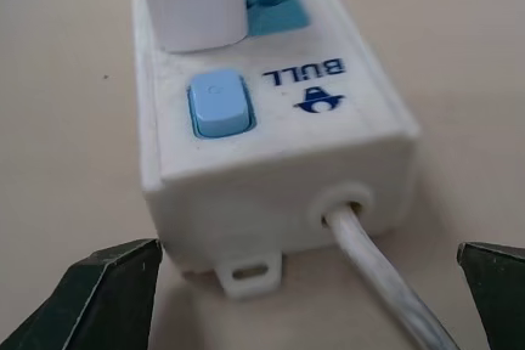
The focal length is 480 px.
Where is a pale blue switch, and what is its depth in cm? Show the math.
Pixel: (219, 103)
Edges: (190, 110), (249, 97)
Span in the image = √((249 − 190)² + (110 − 97)²) = 60 px
Actual span ≈ 1.3 cm
Depth = focal length × actual span / span in the image = 480 × 1.3 / 60 = 10.4 cm
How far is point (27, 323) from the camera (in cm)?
6.5
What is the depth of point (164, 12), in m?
0.106
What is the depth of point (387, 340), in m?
0.103
